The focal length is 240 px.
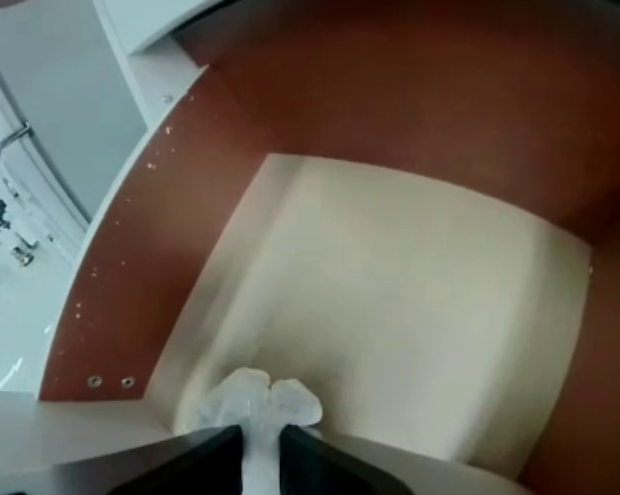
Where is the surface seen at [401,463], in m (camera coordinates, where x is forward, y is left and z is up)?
(0.058, -0.034, -0.067)

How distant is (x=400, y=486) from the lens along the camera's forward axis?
45mm

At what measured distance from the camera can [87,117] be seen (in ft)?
1.091

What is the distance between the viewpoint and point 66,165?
31.4 centimetres

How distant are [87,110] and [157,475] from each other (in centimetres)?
57.2

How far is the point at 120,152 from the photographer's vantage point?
40.6cm

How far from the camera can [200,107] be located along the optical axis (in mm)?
156

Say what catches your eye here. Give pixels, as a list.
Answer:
- drawer (433, 293)

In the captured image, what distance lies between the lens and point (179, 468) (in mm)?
45

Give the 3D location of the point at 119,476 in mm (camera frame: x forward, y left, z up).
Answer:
(32, 49, -58)

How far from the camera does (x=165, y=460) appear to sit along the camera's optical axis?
0.154 feet

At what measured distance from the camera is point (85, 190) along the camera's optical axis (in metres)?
0.359
